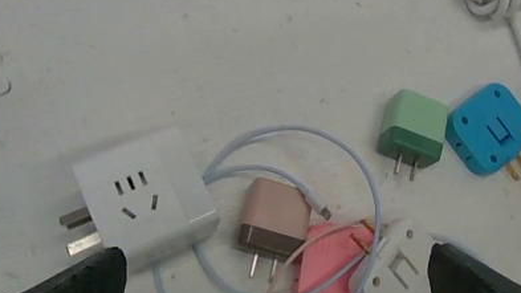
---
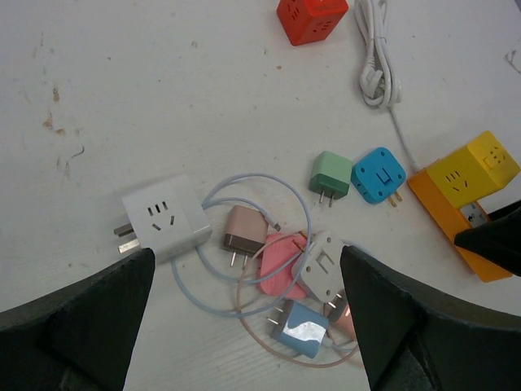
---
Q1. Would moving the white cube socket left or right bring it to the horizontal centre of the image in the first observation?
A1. right

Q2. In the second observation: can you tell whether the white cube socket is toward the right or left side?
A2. left

